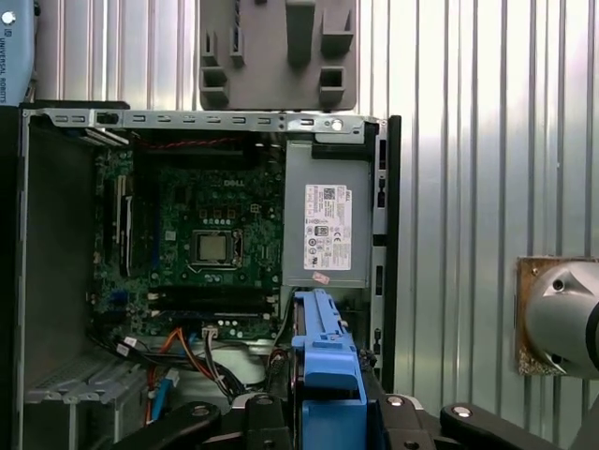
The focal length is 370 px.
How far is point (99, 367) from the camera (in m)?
0.41
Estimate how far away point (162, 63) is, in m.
0.49
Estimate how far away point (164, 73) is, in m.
0.49
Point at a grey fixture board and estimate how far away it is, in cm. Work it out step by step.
Position in the image: (277, 55)
Edge pixels: (199, 55), (356, 55)
Size in the image = 356 - 199 = 157 px
Actual size: about 20.2 cm
Distance from the camera = focal length * actual size / size in the image = 370 * 20.2 / 157 = 47.6 cm
